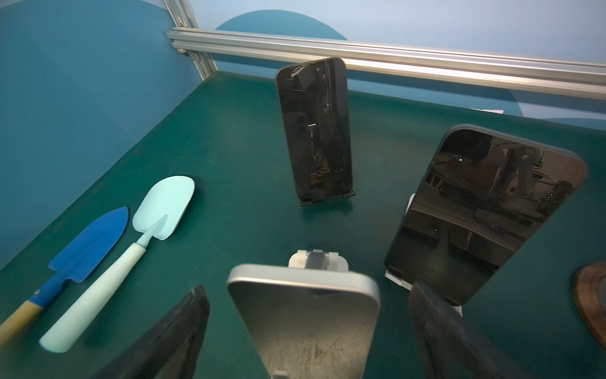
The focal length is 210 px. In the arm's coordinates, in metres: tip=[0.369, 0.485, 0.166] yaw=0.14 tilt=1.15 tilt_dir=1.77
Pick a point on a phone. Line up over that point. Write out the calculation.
Phone: pixel (499, 180)
Going straight down, the gripper lands at: (301, 296)
Offset right in the picture ≈ 0.126 m
Offset up in the picture ≈ 0.062 m
Picture right, in the arm's axes = (cos(yaw), sin(yaw)) = (cos(0.14), sin(0.14)) = (0.990, 0.140)
Picture up, in the arm's axes = (-sin(yaw), cos(yaw)) = (-0.140, 0.990)
Move = offset right · picture right + offset up · picture up = 0.126 · (0.990, 0.140) + 0.062 · (-0.140, 0.990) = (0.116, 0.079) m
New position = tip + move = (0.369, 0.485) + (0.116, 0.079) = (0.485, 0.564) m
Length of the move = √(0.116² + 0.079²) = 0.140 m
Lined up already (within 0.02 m)? 0.140 ≥ 0.02, so no
